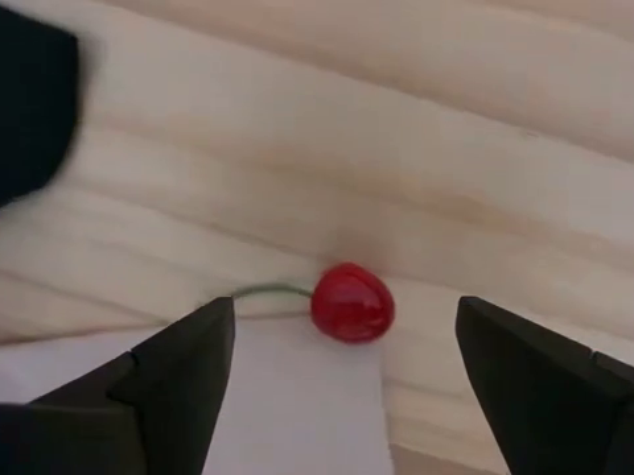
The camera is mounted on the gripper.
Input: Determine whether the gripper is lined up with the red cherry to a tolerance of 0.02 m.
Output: Yes
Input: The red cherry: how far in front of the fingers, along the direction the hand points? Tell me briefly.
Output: Something like 0.021 m.
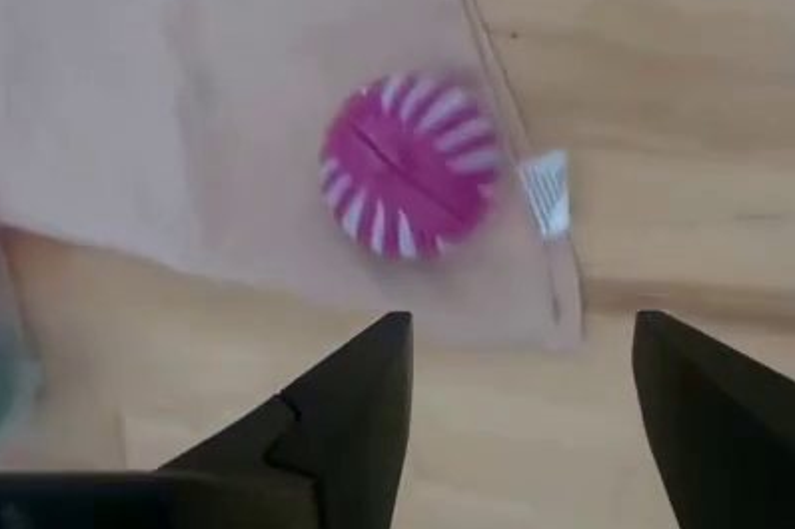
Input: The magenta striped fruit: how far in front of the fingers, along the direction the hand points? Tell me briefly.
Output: Something like 0.087 m.
